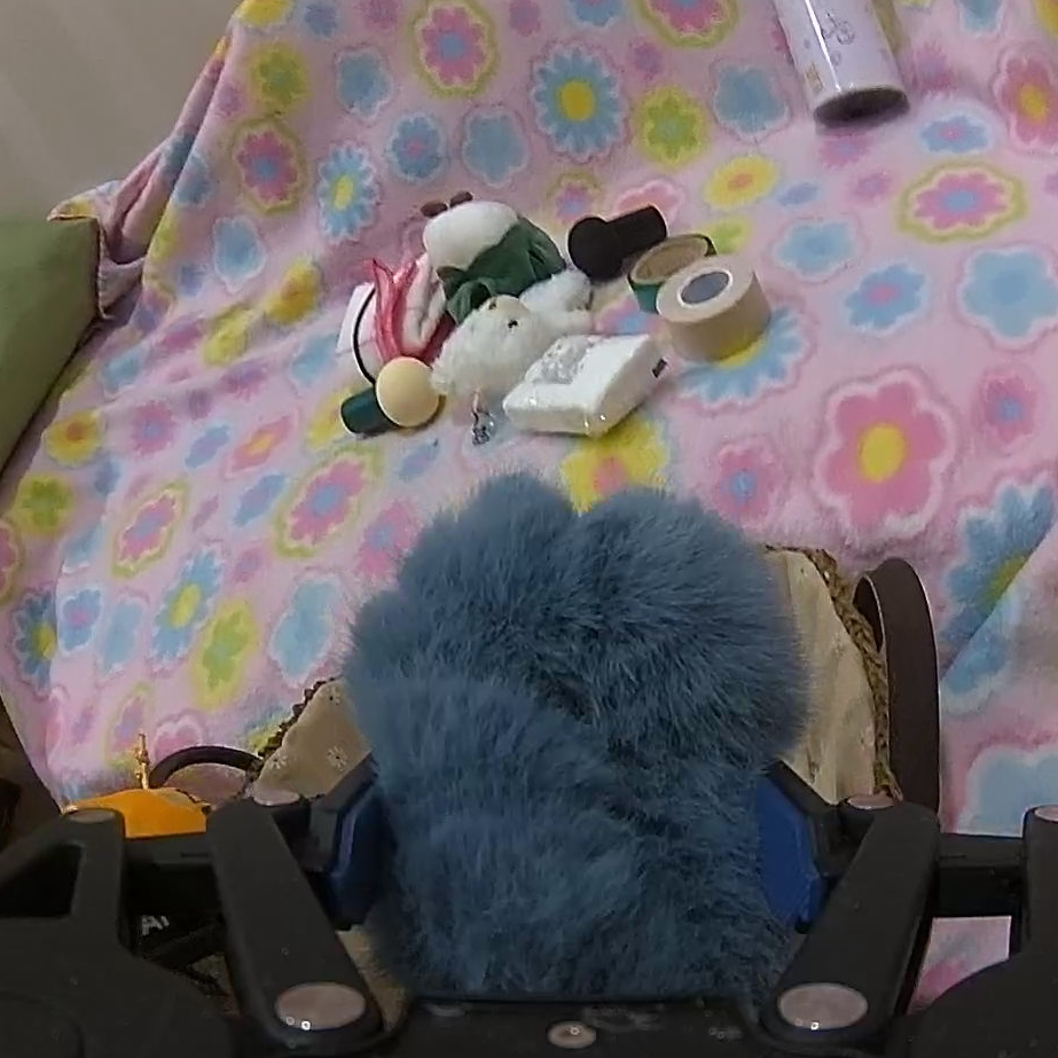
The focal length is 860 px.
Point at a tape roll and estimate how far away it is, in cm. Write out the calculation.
Position in the image: (711, 312)
Opposite edges: (666, 330), (759, 287)
Apparent size = sqrt((759 - 666)^2 + (330 - 287)^2) = 102 px
Actual size: about 4.6 cm
Distance = focal length * actual size / apparent size = 860 * 4.6 / 102 = 38.8 cm
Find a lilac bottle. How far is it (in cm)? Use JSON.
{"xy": [844, 63], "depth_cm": 43.0}
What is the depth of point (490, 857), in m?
0.11
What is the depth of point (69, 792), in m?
0.44
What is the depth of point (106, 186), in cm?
66.2
